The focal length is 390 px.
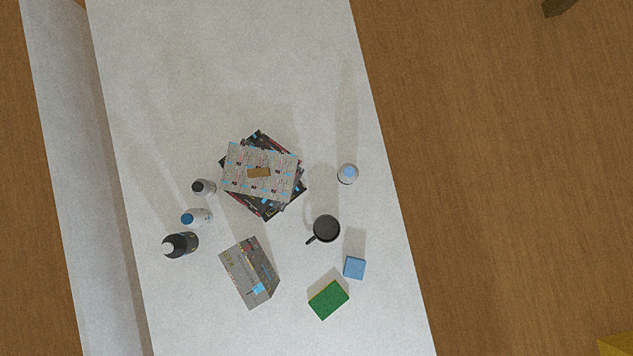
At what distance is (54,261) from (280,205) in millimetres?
1311

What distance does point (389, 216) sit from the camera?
1189mm

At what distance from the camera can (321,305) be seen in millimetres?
1146

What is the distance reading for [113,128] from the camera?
3.997 ft

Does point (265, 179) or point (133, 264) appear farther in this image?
point (133, 264)

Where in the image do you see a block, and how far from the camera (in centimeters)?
[354,268], 112.5 centimeters

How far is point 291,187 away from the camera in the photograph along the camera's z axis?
1128mm

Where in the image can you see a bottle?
(197, 217)

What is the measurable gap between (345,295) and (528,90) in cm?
137.2

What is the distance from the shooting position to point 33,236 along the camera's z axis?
71.61 inches

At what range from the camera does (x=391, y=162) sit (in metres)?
1.825

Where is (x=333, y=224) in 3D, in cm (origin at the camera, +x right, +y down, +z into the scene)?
(5.0, 13.9, 118.6)

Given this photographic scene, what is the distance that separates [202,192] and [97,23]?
0.660 meters

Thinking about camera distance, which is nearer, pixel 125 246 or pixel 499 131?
pixel 125 246

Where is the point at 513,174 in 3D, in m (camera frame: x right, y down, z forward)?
(0.907, -0.015, 1.815)

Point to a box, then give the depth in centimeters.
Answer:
(250, 272), 95.6 centimeters

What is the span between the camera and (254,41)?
123.3 centimetres

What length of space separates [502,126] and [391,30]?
69.1cm

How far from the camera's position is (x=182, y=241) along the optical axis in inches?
42.09

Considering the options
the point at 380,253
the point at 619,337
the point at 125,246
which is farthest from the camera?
the point at 619,337
